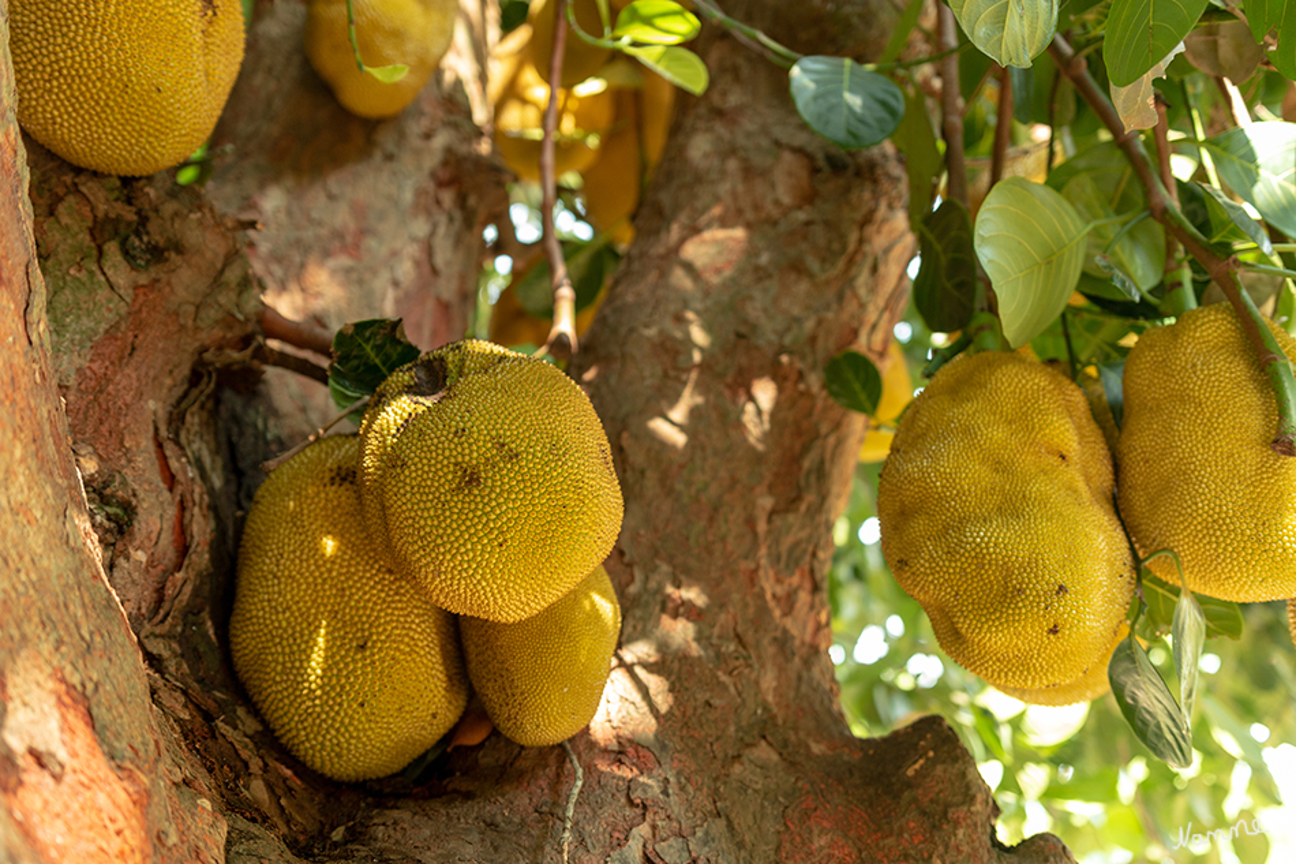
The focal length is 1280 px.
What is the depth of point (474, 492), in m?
0.854
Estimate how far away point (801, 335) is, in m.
1.295
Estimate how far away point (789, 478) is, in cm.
124.9
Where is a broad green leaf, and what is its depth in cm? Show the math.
Position in the image: (1029, 254)
Endpoints: (1023, 179), (1033, 337)
Apparent size = √((1033 − 1023)² + (337 − 179)²) = 158 px
Actual size ≈ 12.6 cm
Depth = focal length × actual size / apparent size = 1280 × 12.6 / 158 = 102.1 cm
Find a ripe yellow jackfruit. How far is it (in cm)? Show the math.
Position in the image: (339, 627)
Endpoints: (281, 466), (388, 771)
Apparent size = √((388 − 281)² + (771 − 466)²) = 323 px
Actual size ≈ 24.6 cm
Depth = focal length × actual size / apparent size = 1280 × 24.6 / 323 = 97.5 cm
